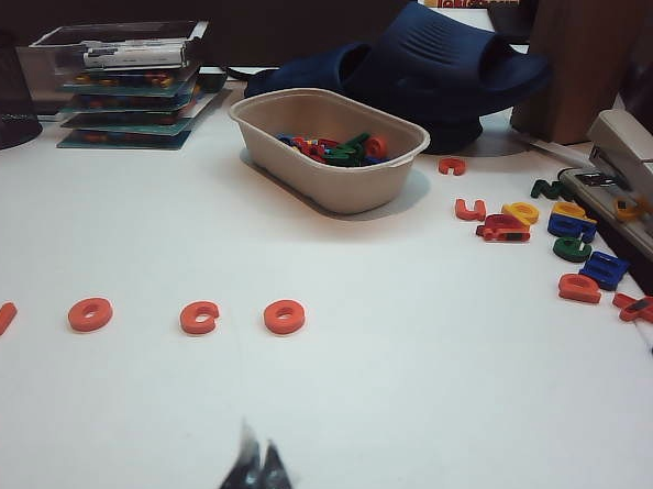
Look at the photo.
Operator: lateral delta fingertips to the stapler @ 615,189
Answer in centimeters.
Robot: Approximately 24.8 centimeters to the right.
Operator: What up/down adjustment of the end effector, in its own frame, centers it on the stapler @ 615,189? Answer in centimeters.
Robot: The gripper should go 7.8 centimeters down.
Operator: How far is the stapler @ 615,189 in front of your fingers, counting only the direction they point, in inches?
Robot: Roughly 12.4 inches.
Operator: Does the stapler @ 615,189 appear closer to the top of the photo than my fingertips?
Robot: Yes.
